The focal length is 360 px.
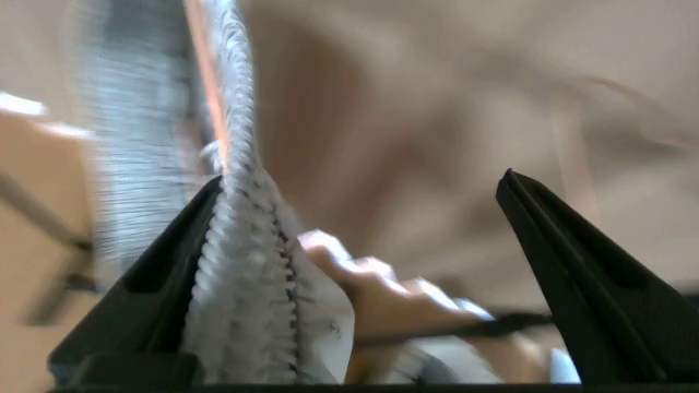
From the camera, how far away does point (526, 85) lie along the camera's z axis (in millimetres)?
391

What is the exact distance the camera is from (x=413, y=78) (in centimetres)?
41.9

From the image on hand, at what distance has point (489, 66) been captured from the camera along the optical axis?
1.244ft

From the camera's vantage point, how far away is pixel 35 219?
85.4 centimetres

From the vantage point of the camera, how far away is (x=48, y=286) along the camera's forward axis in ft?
2.699

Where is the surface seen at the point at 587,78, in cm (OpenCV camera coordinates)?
(25.1, -12.4, 36.7)

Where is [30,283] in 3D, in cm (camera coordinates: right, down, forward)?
(-73.9, 20.3, 81.3)

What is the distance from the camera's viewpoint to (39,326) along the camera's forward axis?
2.633 ft

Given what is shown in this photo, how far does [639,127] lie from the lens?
0.409 m

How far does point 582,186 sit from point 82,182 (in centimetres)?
110.8

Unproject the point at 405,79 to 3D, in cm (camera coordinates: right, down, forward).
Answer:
(7.0, -14.0, 42.3)

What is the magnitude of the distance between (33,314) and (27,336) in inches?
1.85

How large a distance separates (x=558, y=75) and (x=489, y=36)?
91 mm

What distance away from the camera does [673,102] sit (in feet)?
1.219

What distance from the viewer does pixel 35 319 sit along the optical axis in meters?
0.803

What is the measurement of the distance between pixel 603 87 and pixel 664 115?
86 millimetres

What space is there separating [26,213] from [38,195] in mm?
48
